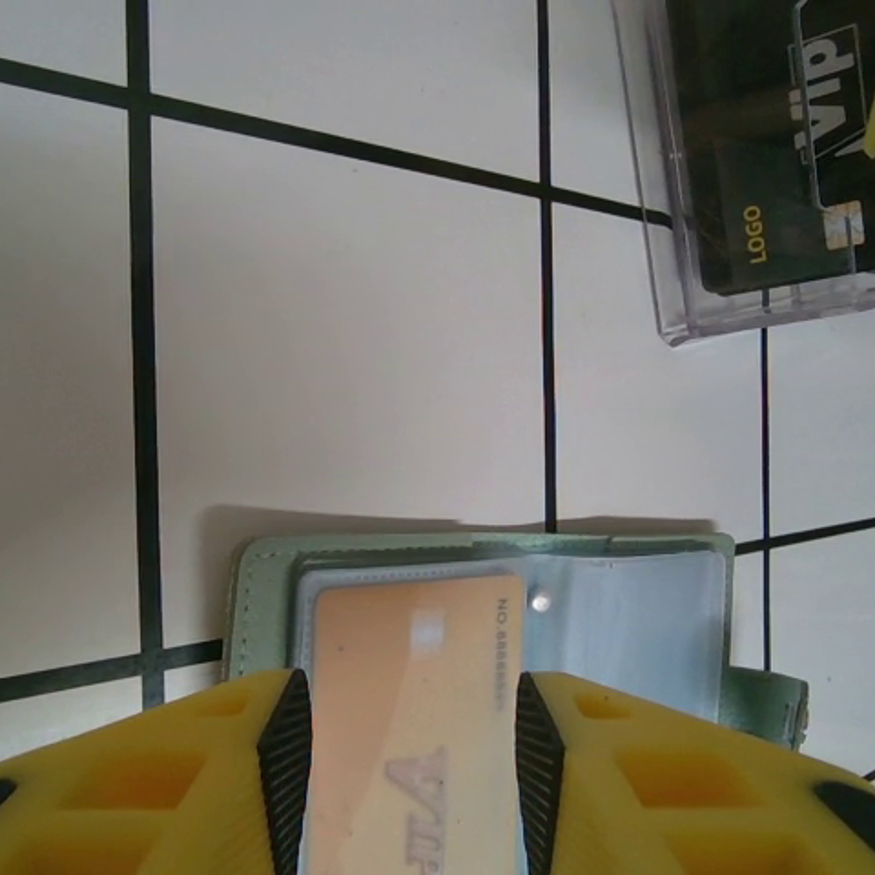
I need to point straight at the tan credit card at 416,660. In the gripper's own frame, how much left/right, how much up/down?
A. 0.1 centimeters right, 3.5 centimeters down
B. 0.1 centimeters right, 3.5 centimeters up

A

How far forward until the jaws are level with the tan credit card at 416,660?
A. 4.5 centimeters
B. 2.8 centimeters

A

